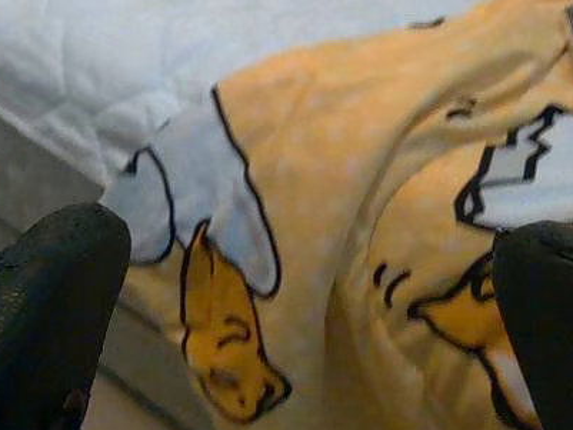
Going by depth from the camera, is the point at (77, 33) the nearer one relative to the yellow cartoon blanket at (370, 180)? no
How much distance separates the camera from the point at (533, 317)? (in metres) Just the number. 0.091
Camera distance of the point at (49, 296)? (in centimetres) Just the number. 7.0
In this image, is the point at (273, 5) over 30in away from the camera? no
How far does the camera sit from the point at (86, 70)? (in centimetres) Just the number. 54.4
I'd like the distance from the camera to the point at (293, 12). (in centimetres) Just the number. 55.9
